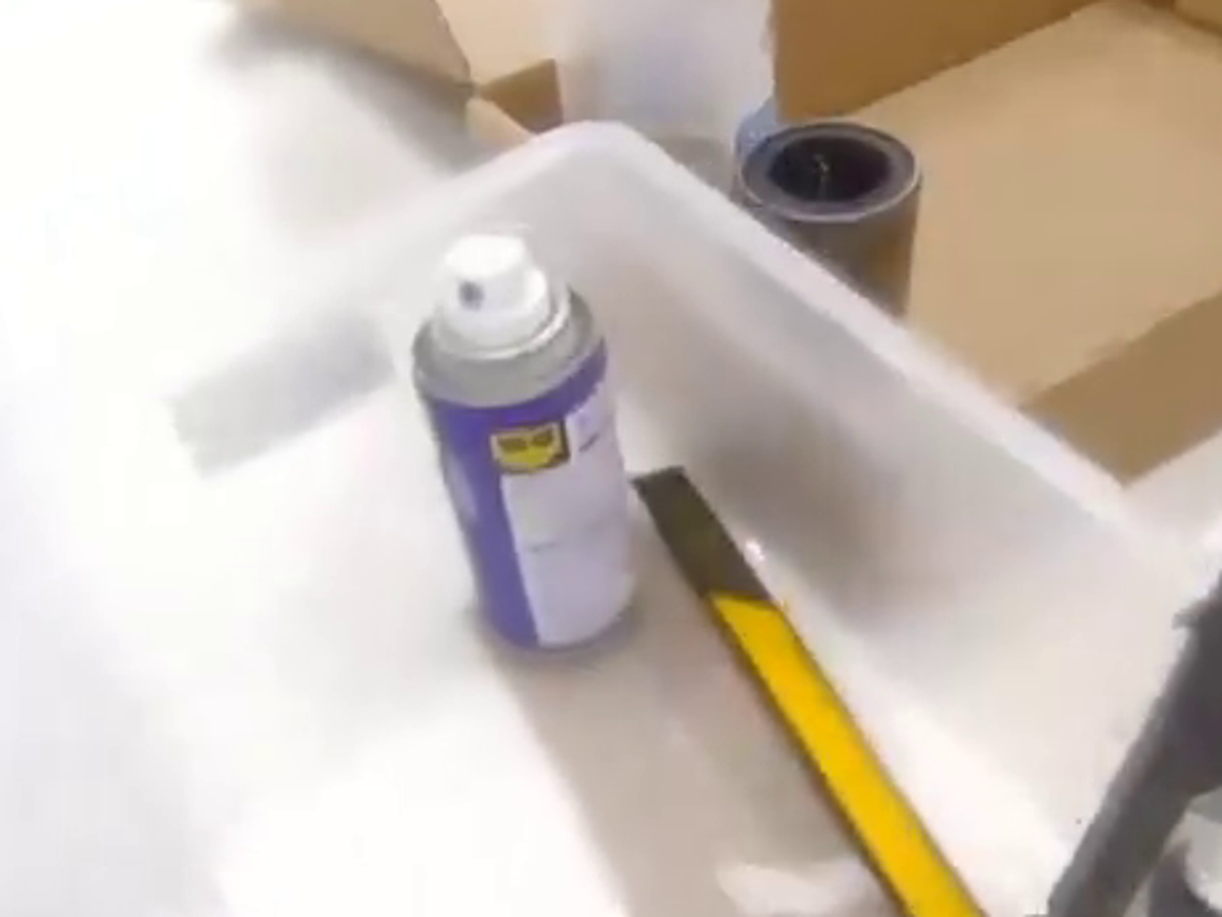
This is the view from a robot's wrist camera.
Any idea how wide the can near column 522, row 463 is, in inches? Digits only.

1.6

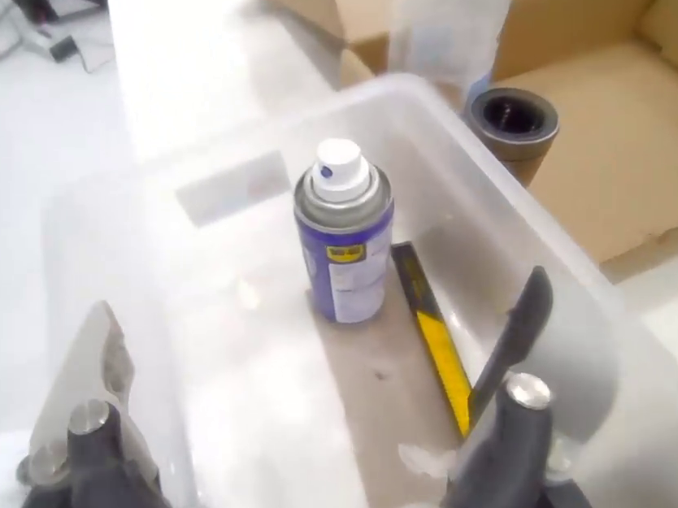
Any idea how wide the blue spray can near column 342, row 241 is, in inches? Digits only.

1.6

